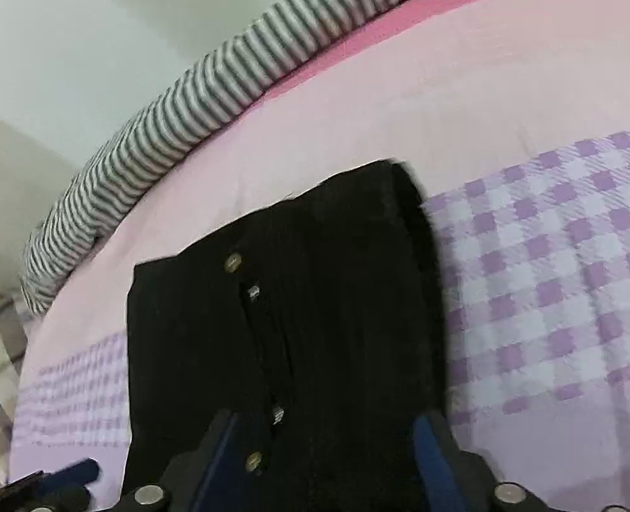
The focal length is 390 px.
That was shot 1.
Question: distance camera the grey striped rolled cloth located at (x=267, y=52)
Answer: roughly 431 millimetres

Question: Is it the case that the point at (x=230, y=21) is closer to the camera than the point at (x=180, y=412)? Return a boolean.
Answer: false

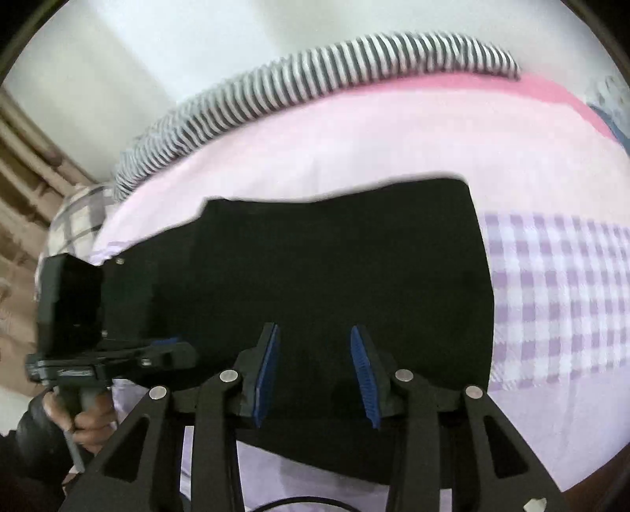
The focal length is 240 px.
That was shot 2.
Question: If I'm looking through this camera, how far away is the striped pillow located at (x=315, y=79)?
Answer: roughly 304 millimetres

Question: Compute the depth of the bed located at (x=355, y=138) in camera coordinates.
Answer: roughly 258 millimetres

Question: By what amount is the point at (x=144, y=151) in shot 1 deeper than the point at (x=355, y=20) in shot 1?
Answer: roughly 73 millimetres

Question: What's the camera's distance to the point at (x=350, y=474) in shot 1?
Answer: roughly 141 millimetres

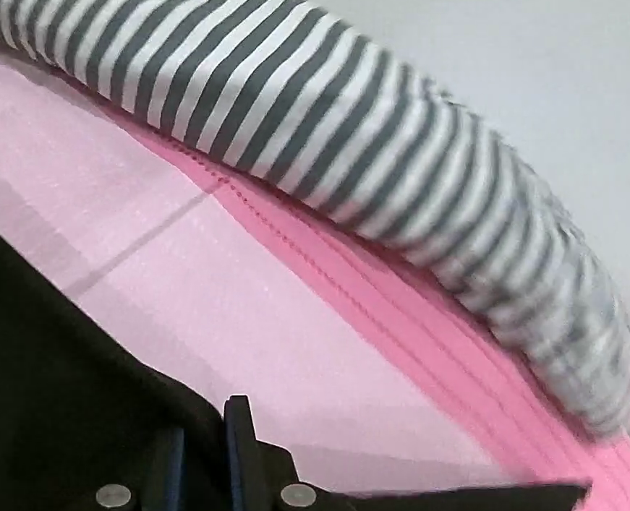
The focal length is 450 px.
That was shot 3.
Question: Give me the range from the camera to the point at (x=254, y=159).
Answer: roughly 257 millimetres

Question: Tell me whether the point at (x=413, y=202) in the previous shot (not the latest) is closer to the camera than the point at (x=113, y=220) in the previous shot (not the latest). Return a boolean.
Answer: true

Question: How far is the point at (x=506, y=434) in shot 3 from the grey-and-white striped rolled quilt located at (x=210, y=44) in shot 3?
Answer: roughly 294 millimetres

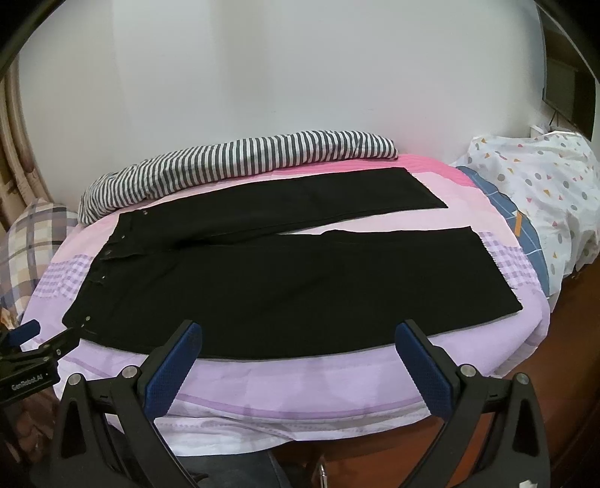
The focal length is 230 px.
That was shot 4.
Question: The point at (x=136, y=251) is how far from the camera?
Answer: roughly 358 millimetres

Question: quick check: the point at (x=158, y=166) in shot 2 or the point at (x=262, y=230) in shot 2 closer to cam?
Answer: the point at (x=262, y=230) in shot 2

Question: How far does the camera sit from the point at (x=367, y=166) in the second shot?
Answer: roughly 232 millimetres

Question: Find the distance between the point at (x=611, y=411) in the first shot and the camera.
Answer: roughly 122 millimetres

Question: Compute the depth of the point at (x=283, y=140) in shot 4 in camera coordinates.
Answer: roughly 533 millimetres

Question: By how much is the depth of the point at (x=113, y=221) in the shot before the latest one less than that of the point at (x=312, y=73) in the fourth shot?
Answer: 289 millimetres

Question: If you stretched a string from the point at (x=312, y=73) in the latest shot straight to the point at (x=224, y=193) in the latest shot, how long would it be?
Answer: roughly 431 millimetres

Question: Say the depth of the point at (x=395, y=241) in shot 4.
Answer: roughly 342 millimetres

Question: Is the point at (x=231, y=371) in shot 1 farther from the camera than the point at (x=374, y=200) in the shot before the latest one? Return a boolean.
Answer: false

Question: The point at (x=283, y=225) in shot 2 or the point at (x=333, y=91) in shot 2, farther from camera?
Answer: the point at (x=333, y=91) in shot 2

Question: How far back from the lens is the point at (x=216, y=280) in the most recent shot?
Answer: roughly 311 millimetres

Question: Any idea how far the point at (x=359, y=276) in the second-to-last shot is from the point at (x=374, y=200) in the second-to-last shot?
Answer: roughly 45 millimetres

